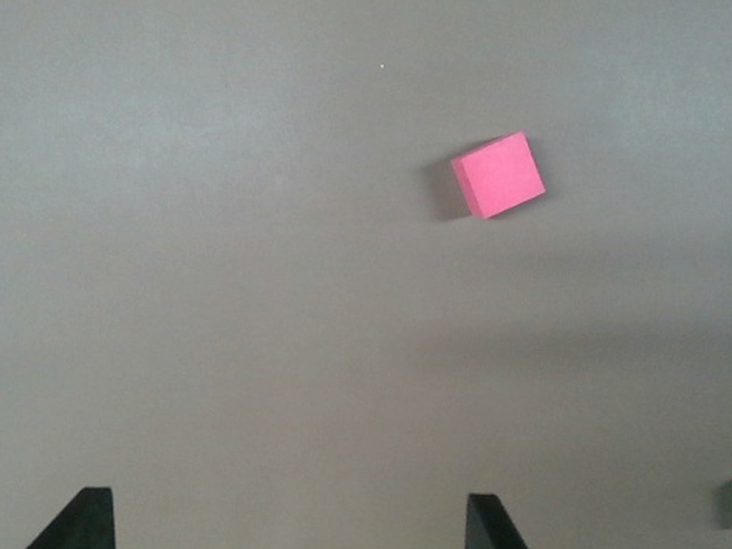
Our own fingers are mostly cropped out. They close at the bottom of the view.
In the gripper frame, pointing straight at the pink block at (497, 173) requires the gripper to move up.
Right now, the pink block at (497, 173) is 44.3 cm from the gripper tips.
